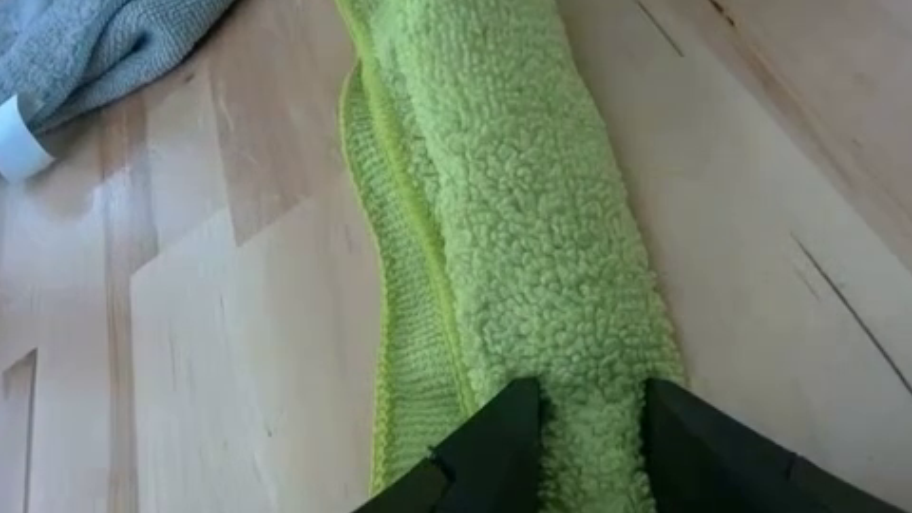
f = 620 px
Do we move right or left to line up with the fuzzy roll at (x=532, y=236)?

left

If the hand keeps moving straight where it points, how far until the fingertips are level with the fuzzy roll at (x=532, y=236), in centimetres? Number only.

0.6

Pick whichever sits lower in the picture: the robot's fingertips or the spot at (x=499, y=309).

the robot's fingertips

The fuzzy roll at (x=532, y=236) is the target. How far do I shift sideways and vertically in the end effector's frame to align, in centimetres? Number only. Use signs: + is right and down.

[-1.1, -2.9]

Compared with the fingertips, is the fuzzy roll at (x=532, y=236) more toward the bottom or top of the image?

top

